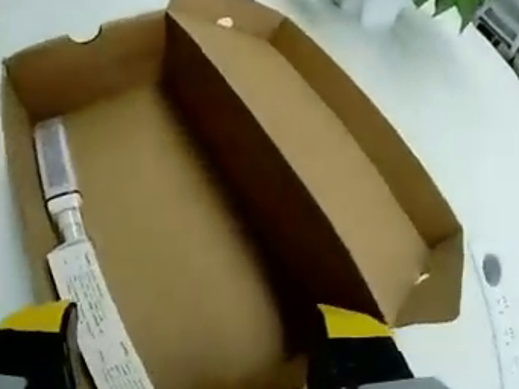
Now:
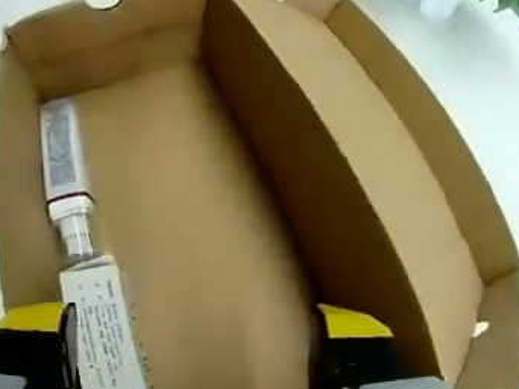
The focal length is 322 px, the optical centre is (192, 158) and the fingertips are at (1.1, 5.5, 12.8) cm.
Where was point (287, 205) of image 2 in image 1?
[245, 199]
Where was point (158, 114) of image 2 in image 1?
[132, 129]
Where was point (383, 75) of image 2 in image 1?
[323, 85]
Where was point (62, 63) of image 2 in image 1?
[50, 88]
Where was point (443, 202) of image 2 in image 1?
[386, 189]
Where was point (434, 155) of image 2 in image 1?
[372, 149]
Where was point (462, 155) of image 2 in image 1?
[399, 151]
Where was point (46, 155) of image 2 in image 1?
[42, 164]
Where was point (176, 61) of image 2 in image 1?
[145, 85]
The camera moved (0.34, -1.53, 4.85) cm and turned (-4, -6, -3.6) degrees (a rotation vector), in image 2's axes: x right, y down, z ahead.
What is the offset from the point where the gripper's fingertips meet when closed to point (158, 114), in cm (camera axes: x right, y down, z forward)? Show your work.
In image 1: (132, 129)
Lens distortion: too large to triangulate
Depth by eye ≈ 24.9 cm
Right of the camera = (x − centre x) × depth / focal length = (158 − 192) × 24.9 / 322 = -2.6 cm
Down from the camera = (y − centre y) × depth / focal length = (114 − 158) × 24.9 / 322 = -3.4 cm
Offset = (right, down, depth) − fingertips = (-2.6, -3.4, 24.9) − (1.1, 5.5, 12.8) = (-3.7, -8.9, 12.1) cm
Is that point where the fingertips would close? no
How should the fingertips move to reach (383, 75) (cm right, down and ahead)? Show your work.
In image 1: (323, 85)
Lens distortion: too large to triangulate
Depth by eye ≈ 24.4 cm
Right of the camera ≈ 17.0 cm
Down from the camera ≈ -7.4 cm
Offset = (right, down, depth) − fingertips = (17.0, -7.4, 24.4) − (1.1, 5.5, 12.8) = (15.9, -12.9, 11.6) cm
Is that point where the fingertips would close? no
